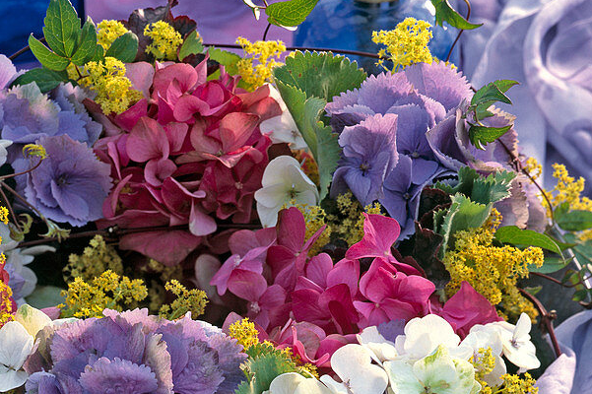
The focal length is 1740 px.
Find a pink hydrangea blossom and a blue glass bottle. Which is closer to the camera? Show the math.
Pink hydrangea blossom: pixel (186, 160), depth ≈ 77.2 cm
Blue glass bottle: pixel (361, 24), depth ≈ 91.9 cm
Depths: 77.2 < 91.9
Closer to the camera: pink hydrangea blossom
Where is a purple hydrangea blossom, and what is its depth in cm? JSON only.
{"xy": [118, 387], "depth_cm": 67.3}
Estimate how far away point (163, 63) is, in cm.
80.5
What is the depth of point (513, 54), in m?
1.017
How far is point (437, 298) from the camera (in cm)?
74.2
